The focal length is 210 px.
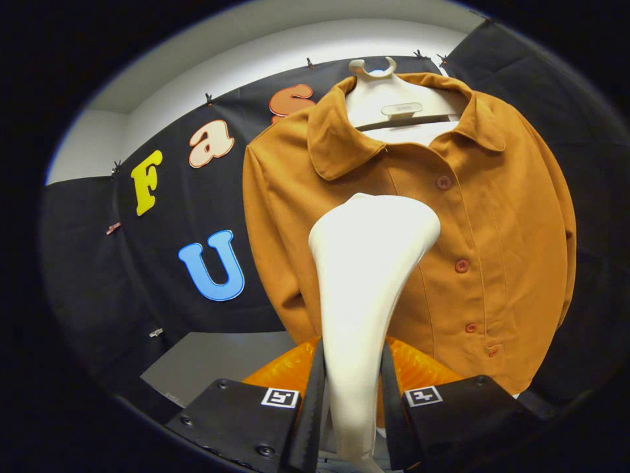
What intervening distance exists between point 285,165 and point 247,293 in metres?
0.779

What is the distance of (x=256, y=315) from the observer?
878 millimetres

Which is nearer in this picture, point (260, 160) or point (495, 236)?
point (495, 236)

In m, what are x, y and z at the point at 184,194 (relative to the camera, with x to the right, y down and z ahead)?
(-0.607, -0.223, 0.838)

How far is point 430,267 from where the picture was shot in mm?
206

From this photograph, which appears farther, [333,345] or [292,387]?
[333,345]

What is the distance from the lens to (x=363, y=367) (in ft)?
0.318

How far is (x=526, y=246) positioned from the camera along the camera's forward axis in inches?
6.50

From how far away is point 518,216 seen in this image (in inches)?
6.60

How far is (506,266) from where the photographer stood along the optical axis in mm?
175

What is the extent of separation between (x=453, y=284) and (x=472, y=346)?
11.7 cm

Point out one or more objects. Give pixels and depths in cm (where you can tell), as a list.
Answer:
- white steamer [365, 263]: 12.0 cm
- white hanger [398, 108]
- brown jacket [453, 217]: 19.2 cm

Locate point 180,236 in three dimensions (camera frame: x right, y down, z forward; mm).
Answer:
(-634, -10, 864)

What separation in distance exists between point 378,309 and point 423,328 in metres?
0.155

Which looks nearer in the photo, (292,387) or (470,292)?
(292,387)

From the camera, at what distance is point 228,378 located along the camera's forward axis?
303 millimetres

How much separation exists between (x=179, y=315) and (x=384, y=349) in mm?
1214

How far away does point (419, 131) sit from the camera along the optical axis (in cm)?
19.3
